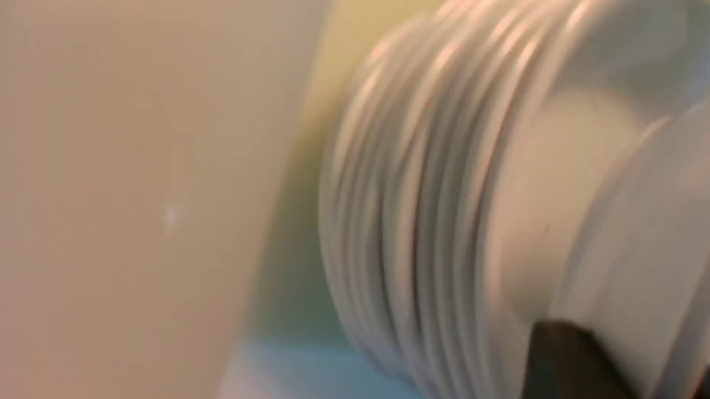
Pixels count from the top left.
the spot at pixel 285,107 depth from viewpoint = 224 millimetres
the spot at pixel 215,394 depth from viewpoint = 221 millimetres
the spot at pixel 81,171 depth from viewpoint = 190 millimetres
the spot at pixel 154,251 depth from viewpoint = 205 millimetres
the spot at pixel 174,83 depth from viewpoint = 202 millimetres
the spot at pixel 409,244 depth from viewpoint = 167 millimetres
